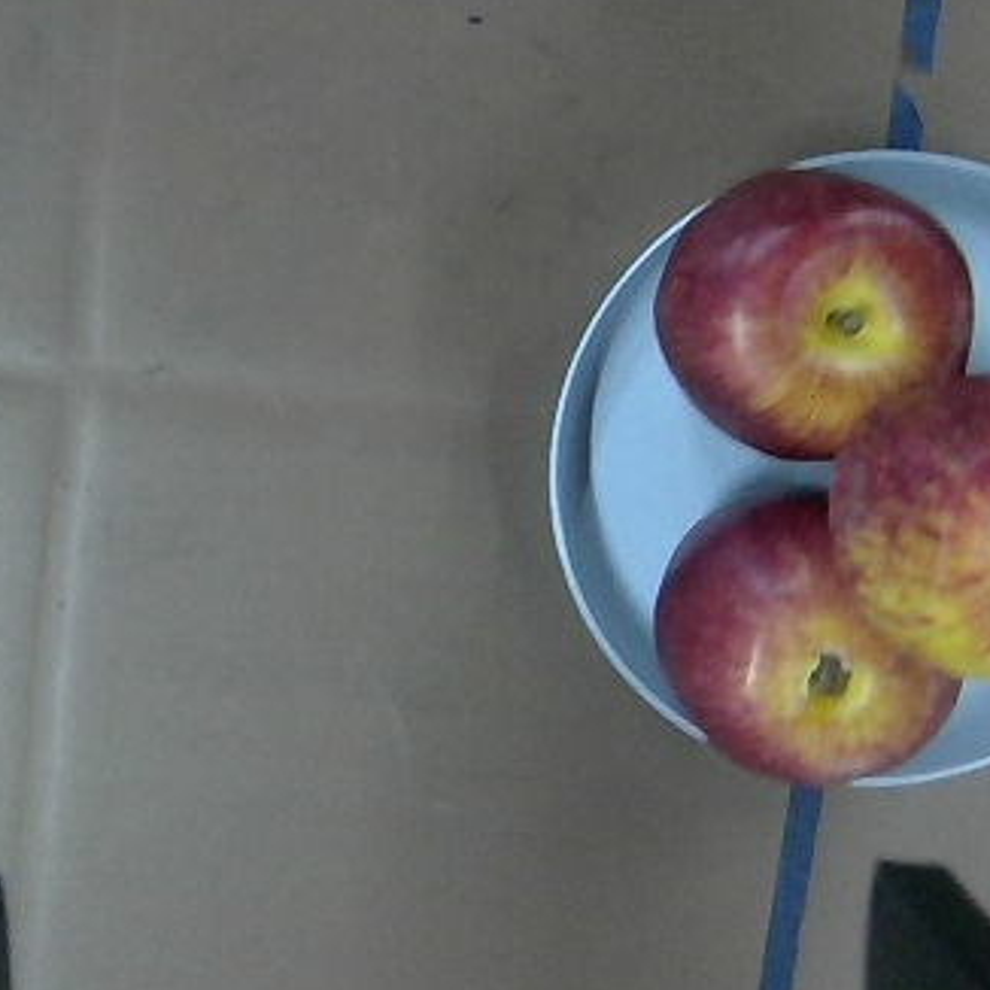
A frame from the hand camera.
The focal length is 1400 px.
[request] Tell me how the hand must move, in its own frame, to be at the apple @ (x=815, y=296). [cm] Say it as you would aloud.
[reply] right eleven centimetres, up seven centimetres and forward nineteen centimetres
